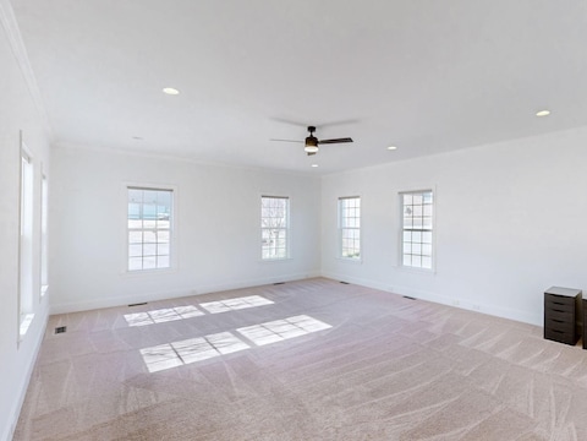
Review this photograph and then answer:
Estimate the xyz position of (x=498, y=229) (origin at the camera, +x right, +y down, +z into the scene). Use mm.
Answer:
(3275, 148, 4809)

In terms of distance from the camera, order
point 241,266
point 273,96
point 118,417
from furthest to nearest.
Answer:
point 241,266
point 273,96
point 118,417

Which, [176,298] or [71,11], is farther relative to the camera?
[176,298]

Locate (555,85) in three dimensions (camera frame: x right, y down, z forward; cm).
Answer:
(240, -123, 270)

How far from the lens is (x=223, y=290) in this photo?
700 centimetres

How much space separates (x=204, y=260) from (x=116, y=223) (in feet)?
5.69

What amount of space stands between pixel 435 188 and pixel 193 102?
4366 mm

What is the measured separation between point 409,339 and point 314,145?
277cm

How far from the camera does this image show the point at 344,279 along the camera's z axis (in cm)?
775

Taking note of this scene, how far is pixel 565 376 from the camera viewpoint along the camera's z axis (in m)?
2.91

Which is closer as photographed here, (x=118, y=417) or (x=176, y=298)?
(x=118, y=417)

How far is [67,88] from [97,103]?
1.26 ft

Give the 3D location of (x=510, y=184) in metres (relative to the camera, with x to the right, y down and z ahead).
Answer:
(3.37, -0.56, 4.65)

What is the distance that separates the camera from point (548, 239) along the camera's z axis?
4.22 meters

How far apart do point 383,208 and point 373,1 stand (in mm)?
5298

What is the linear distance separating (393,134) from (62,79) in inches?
148

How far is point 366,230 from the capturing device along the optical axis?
721cm

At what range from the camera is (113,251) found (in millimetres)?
5953

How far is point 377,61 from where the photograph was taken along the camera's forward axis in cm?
247

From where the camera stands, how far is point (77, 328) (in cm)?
473

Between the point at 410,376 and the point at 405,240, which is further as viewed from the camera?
the point at 405,240

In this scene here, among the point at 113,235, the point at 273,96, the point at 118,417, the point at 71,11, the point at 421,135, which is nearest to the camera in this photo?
the point at 71,11

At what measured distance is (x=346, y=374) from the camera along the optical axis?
3155mm
